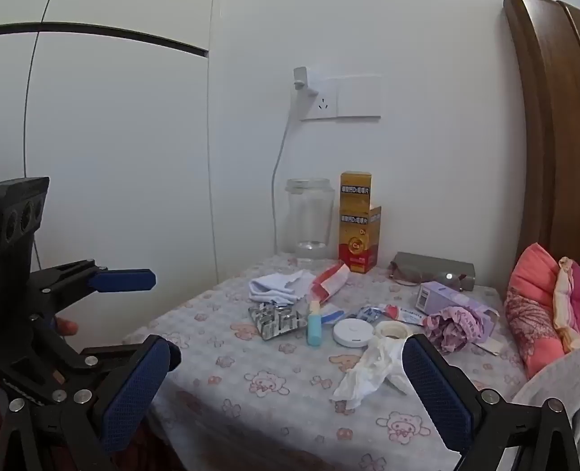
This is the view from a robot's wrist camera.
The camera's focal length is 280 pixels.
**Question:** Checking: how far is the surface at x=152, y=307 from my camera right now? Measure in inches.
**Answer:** 20.8 in.

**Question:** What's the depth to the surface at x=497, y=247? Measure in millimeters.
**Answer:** 405 mm.

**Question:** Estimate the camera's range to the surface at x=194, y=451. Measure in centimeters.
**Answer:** 26.6 cm.

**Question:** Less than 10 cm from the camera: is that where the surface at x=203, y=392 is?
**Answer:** Nope.

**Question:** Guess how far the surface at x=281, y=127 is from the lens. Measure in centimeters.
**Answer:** 55.7 cm.

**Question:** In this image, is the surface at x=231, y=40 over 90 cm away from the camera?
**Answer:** Nope.

